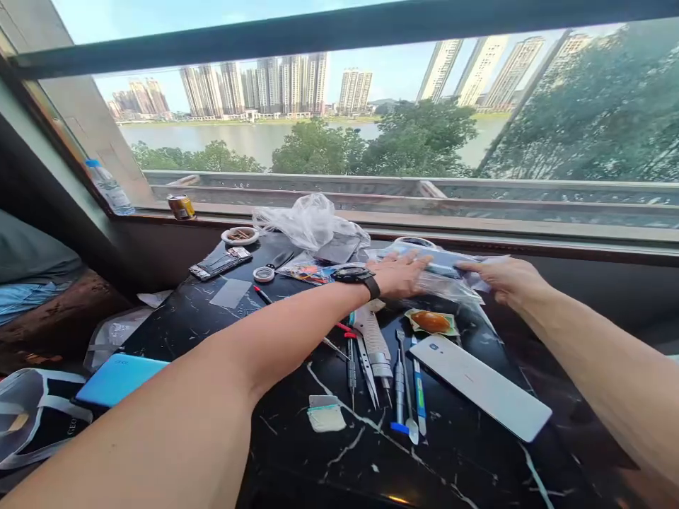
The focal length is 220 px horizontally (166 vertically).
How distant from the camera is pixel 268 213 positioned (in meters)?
0.561

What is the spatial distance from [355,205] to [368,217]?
0.243ft

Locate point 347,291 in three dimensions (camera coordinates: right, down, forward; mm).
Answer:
(7, 58, 270)

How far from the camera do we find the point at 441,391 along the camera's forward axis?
337mm

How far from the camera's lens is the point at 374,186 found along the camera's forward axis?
109.6 centimetres

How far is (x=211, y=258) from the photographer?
465mm

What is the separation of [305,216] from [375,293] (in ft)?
1.082

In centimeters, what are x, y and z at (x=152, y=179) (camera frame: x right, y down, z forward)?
(-94.2, -51.7, 91.7)

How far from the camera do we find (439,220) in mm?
841

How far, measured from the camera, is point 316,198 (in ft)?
1.746

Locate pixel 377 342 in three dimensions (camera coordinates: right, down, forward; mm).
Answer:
(51, 170, 351)

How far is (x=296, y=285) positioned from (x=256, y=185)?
0.854 m

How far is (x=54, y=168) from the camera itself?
0.408 m

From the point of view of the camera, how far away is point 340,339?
0.364 metres

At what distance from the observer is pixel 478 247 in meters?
0.699

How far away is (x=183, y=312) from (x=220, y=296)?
2.92 inches
